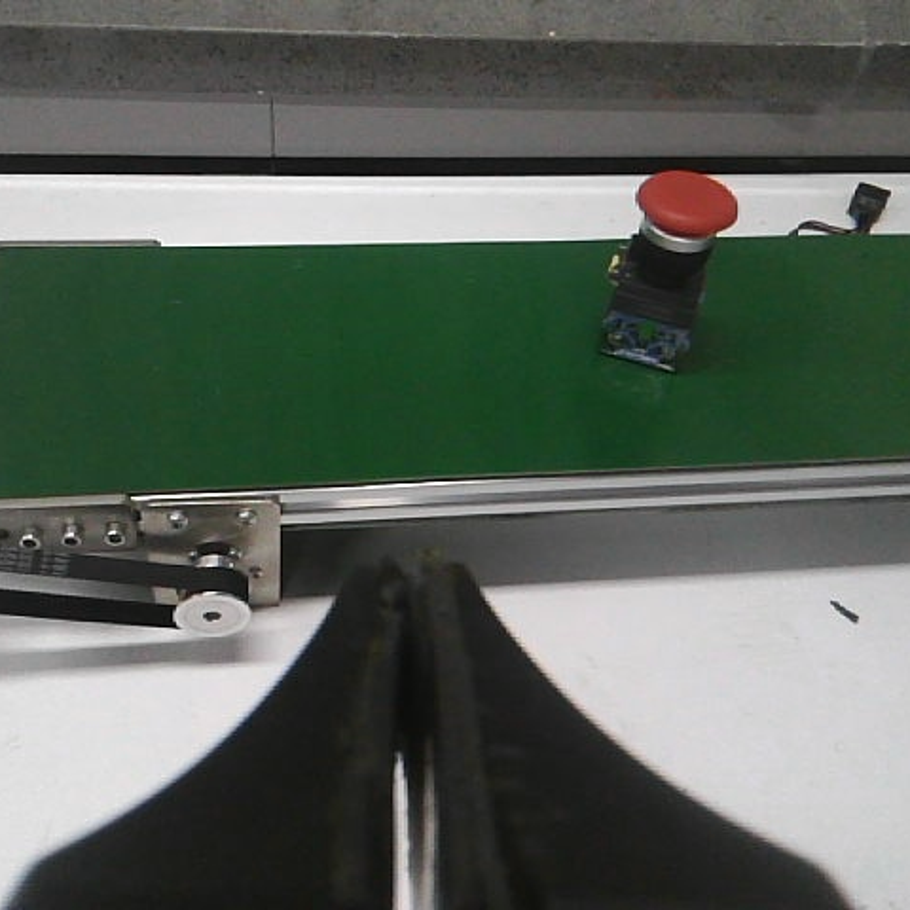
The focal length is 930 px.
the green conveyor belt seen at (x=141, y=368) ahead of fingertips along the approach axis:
10.6 in
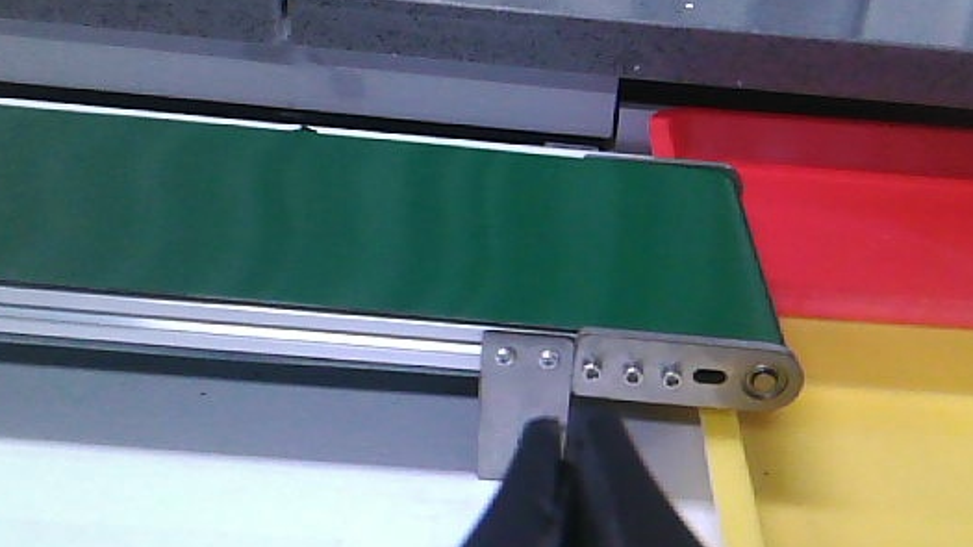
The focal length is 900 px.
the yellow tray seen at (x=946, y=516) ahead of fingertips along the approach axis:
7.4 in
